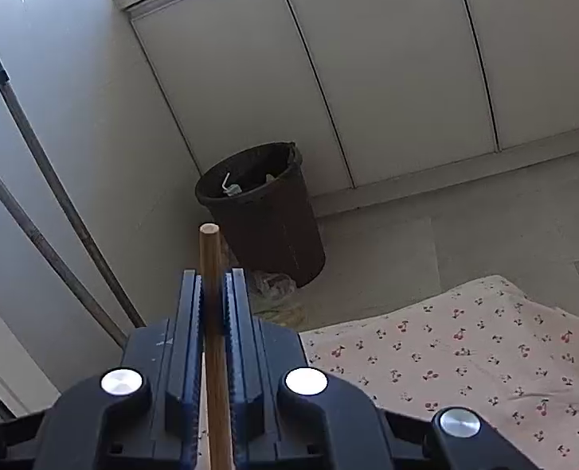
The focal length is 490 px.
(1) Is the point at 64,75 farther from the camera than the point at 514,361?
Solution: Yes.
(2) What's the 3D distance the point at 514,361 to the point at 64,75? Answer in a sentence.
Solution: The distance separating the point at 514,361 and the point at 64,75 is roughly 91.5 centimeters.
(3) How far does the point at 95,365 lie from the point of view of this shot? Answer in a sentence.
Solution: From the viewpoint of this photo, the point at 95,365 is 80.5 centimeters away.
(4) Report the depth value at the point at 95,65. Answer in a sentence.
Solution: The depth of the point at 95,65 is 97.4 centimeters.
(5) Is the point at 322,211 set back farther from the camera than the point at 131,146?
Solution: Yes.
(6) Calculate the distance from the point at 131,146 to the point at 262,133. Answer in a sentence.
Solution: The segment joining the point at 131,146 and the point at 262,133 has a length of 35.6 centimeters.
